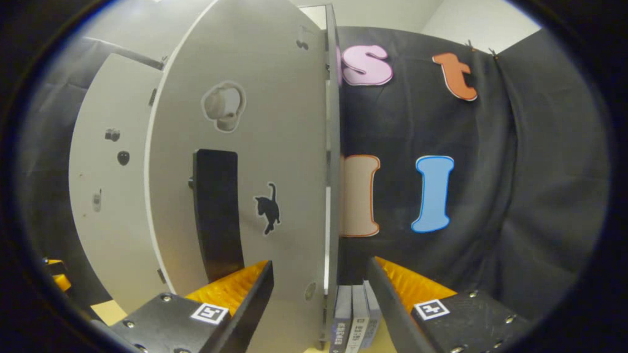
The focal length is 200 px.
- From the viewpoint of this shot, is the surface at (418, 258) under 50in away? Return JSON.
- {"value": true}
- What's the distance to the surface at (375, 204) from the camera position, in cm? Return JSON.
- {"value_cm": 64}
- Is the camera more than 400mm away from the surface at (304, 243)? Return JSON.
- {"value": false}
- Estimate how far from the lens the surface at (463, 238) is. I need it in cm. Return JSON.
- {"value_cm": 60}
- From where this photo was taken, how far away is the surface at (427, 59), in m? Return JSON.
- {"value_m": 0.57}
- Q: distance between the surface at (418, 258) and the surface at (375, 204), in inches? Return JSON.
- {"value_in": 13}
